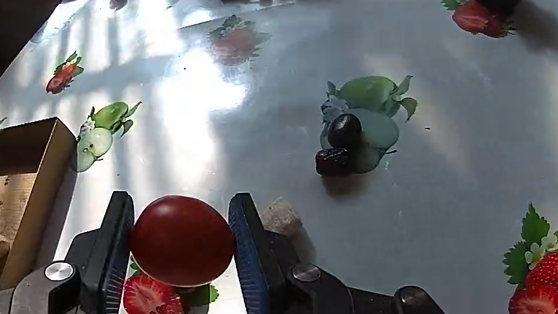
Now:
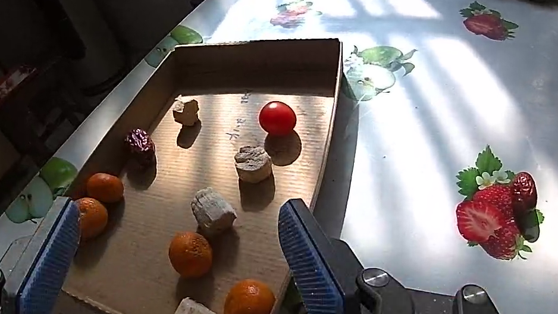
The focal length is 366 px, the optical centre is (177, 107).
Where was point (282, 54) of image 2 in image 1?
[26, 135]
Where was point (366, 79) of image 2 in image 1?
[90, 146]
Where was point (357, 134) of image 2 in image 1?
[68, 208]
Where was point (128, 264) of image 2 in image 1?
out of view
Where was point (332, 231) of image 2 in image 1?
hidden
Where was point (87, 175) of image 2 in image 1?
out of view
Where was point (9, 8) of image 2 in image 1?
out of view
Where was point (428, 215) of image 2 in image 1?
hidden
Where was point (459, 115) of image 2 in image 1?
[155, 177]
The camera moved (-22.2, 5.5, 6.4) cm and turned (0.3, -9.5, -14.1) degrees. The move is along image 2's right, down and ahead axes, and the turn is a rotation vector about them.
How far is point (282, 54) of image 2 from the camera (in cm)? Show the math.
Match in image 1: (26, 135)
Lens distortion: too large to triangulate
Estimated depth ≈ 36.6 cm
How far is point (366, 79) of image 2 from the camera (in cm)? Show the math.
Match in image 1: (90, 146)
Lens distortion: too large to triangulate
Estimated depth ≈ 32.3 cm
